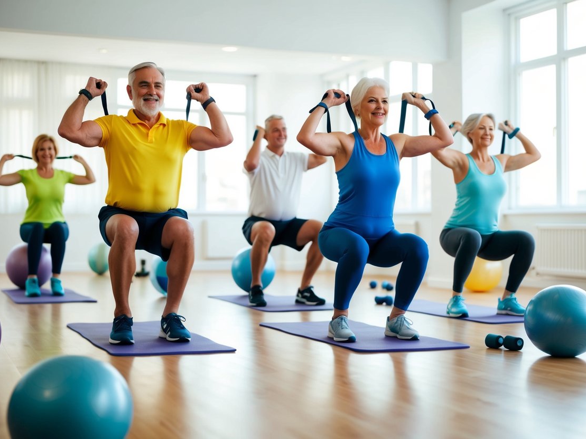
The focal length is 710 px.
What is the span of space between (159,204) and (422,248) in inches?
45.6

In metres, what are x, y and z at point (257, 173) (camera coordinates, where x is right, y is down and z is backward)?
(-0.24, -0.32, -4.86)

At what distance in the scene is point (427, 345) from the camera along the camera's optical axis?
3007 millimetres

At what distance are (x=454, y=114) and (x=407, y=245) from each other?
356 cm

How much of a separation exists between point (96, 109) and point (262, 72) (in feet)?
6.92

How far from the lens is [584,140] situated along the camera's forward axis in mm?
5957

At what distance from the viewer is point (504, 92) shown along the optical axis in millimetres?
6536

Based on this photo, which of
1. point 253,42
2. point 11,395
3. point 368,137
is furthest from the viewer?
point 253,42

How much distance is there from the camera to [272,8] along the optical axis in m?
5.93

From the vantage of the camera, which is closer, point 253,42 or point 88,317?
point 88,317

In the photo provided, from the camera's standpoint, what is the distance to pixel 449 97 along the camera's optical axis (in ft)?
21.0

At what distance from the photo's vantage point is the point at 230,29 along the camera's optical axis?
5.80m

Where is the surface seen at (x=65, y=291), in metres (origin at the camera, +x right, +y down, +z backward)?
(-1.82, 0.58, -5.66)

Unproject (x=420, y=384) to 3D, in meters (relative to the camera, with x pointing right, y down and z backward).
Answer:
(0.41, 0.53, -2.27)

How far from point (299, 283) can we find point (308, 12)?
2535mm

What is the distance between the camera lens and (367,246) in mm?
3074

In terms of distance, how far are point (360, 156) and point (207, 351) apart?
3.56 ft

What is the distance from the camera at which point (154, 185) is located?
3046 mm

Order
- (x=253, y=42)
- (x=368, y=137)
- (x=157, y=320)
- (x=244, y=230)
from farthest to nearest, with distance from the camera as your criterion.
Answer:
(x=253, y=42) > (x=244, y=230) > (x=157, y=320) > (x=368, y=137)

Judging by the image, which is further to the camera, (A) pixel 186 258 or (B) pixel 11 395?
(A) pixel 186 258

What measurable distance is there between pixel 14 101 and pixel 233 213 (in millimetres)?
2939

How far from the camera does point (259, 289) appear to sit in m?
4.70

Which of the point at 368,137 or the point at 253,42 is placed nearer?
the point at 368,137
